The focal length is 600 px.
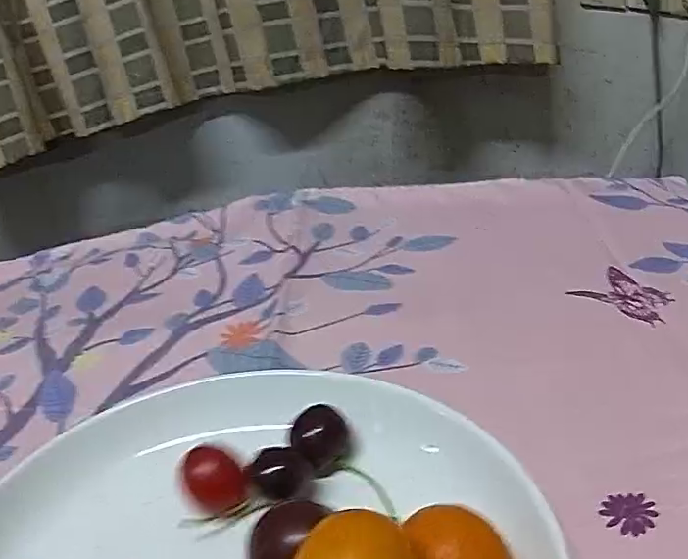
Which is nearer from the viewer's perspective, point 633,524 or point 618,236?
point 633,524

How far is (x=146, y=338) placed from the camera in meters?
0.398

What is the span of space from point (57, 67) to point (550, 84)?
0.765 m

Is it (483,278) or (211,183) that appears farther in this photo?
(211,183)

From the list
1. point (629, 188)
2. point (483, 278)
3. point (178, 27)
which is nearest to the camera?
point (483, 278)

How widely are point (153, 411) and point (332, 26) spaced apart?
0.765 meters

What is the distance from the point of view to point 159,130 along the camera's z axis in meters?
0.988

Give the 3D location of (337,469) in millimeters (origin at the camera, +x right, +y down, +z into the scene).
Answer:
(-2, 84, 259)

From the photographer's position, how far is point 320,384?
287mm

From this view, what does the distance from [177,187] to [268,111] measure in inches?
8.22

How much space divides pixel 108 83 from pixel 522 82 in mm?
648

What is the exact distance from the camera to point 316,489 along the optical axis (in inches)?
9.88

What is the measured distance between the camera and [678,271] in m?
0.404

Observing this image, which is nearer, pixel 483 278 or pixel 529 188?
pixel 483 278

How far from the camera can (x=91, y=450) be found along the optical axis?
0.884ft

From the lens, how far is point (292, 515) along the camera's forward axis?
19.5 cm

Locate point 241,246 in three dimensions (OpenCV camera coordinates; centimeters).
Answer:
(-8.5, -2.9, 50.4)

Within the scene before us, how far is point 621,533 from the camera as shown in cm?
21.3

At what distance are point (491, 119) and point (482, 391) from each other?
777 mm

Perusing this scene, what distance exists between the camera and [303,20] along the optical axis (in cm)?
85.7

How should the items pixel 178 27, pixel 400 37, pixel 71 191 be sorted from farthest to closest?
pixel 71 191, pixel 178 27, pixel 400 37

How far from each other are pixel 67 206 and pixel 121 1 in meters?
0.418

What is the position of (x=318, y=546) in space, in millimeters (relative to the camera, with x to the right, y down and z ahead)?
(-6, 73, 153)
